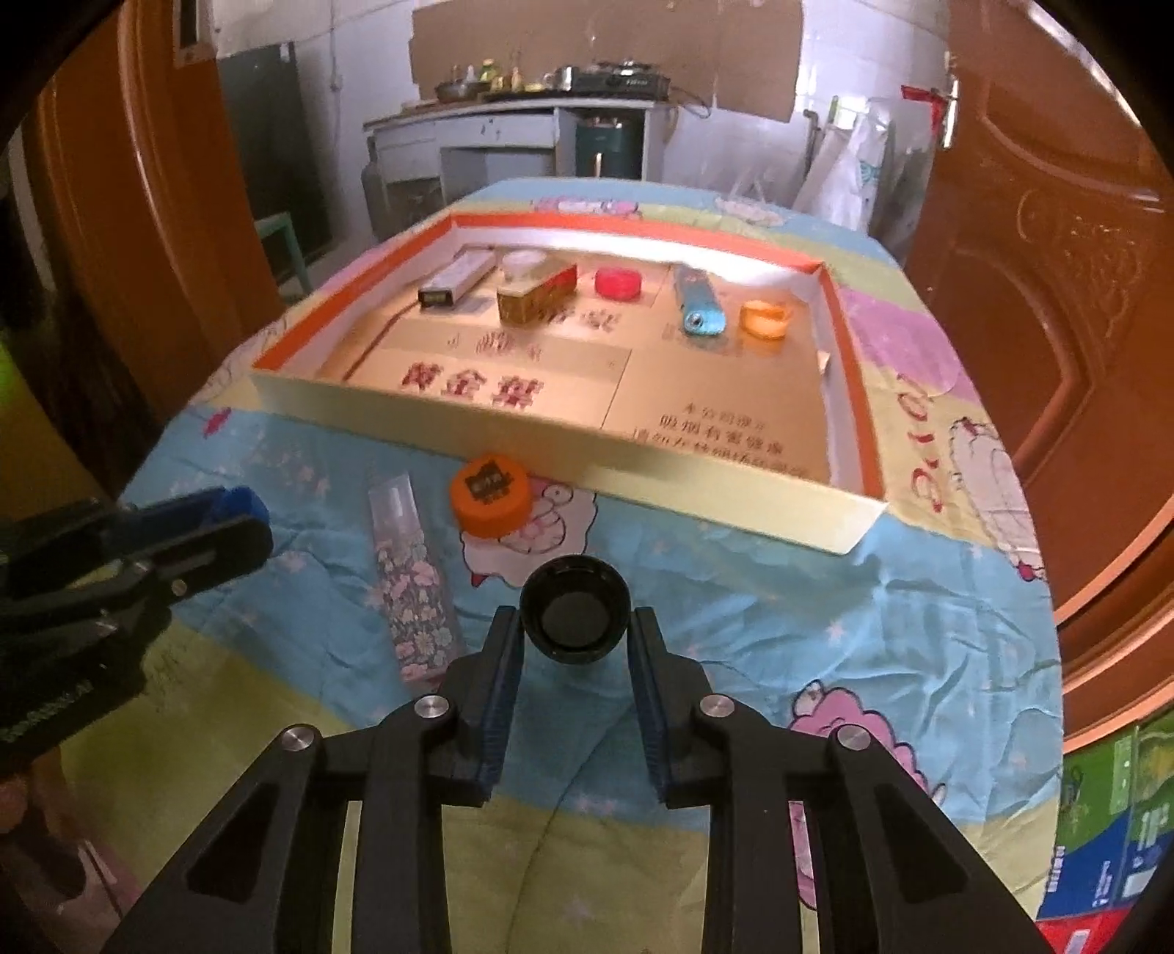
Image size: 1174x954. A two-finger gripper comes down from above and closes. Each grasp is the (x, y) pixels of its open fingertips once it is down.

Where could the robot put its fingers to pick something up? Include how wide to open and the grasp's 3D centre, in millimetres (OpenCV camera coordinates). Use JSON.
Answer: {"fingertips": [[493, 295], [568, 308]], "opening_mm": 50, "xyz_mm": [-29, -118, 246]}

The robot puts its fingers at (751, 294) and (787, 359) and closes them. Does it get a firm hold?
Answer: Yes

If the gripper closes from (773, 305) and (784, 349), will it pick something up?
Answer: Yes

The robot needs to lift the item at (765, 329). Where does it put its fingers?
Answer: [[748, 353], [776, 298]]

